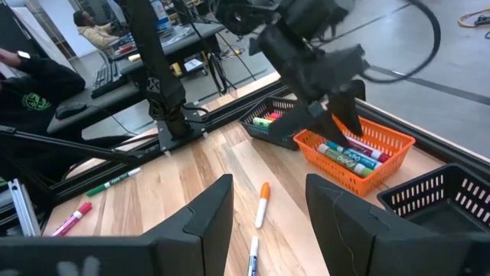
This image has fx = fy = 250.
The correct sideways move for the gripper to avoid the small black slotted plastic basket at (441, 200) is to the left.
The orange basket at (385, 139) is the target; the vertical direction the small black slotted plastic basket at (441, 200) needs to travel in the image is up.
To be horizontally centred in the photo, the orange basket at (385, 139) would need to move left.
